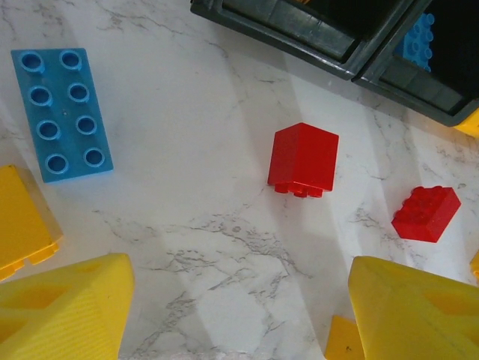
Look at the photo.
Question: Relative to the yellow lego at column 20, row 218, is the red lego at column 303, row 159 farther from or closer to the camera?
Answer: farther

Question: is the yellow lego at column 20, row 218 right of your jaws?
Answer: No.

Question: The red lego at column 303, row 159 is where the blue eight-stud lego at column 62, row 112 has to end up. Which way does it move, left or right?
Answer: right

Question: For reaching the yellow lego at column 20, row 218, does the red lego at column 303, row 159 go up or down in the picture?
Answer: down

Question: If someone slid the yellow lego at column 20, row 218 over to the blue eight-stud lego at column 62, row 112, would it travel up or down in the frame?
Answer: up

